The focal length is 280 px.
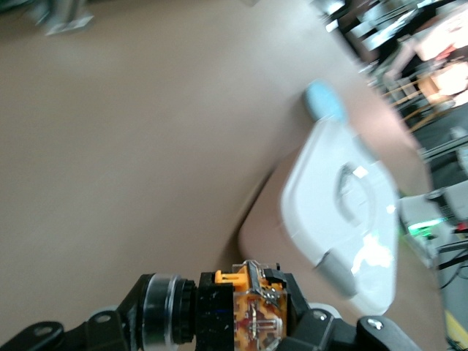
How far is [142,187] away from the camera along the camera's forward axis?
0.424 m

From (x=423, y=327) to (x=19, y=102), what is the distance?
989 mm

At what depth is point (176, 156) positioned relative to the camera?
1.591 ft

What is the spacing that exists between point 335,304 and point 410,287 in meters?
0.542

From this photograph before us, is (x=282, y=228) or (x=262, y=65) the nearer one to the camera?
(x=282, y=228)

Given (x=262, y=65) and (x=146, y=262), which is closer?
(x=146, y=262)

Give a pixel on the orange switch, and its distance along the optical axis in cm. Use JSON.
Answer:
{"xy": [252, 311], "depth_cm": 12.3}

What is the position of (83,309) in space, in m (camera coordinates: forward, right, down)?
(0.316, -0.172, 0.147)

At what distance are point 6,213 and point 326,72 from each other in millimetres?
1113

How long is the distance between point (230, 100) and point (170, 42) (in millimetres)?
174

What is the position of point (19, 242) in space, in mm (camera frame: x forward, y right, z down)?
(306, -236, 69)

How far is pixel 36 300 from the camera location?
0.295m

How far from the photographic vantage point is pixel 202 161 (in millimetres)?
516

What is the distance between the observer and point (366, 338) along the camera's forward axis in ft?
0.315

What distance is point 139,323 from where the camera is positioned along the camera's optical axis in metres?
0.122

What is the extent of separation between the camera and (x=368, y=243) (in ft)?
1.383

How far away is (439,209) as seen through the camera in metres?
0.798

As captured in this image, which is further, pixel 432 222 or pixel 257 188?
pixel 432 222
